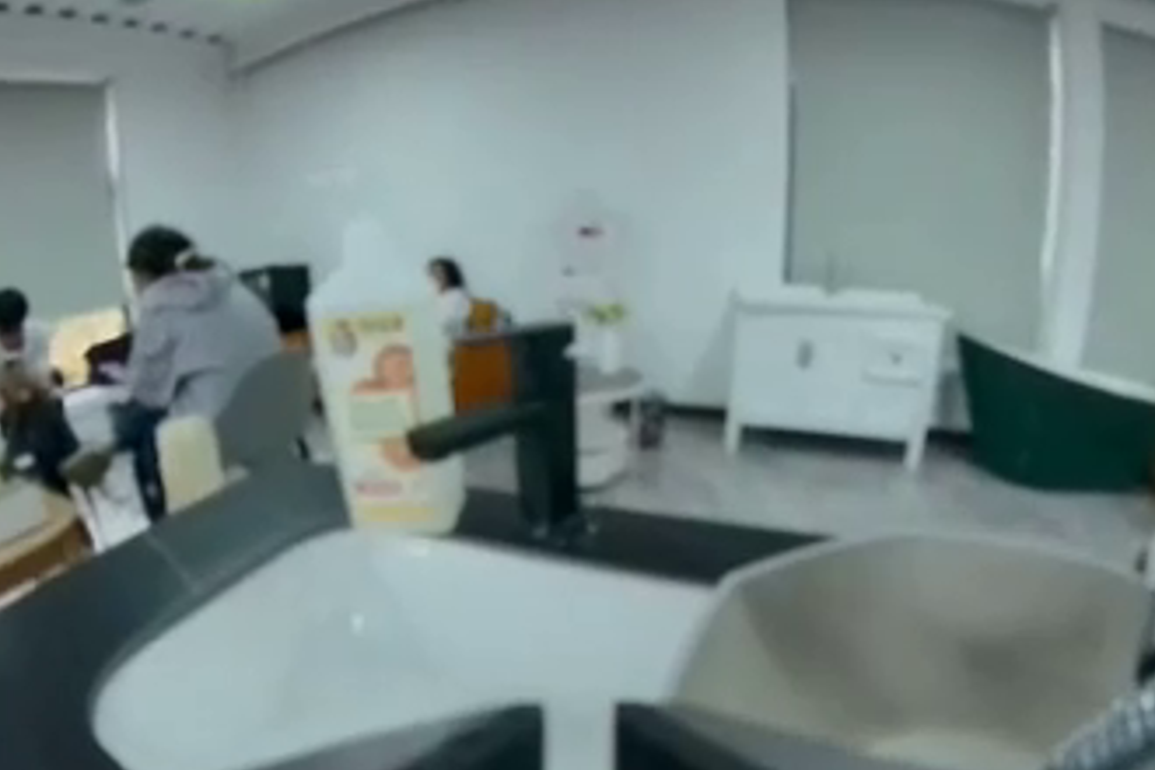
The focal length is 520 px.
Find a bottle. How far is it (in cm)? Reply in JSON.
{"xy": [376, 316], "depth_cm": 38.4}
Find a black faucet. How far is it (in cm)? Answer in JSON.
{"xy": [540, 418], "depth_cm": 41.5}
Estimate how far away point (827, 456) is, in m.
2.406
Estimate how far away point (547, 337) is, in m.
0.408
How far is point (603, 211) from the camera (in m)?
2.798
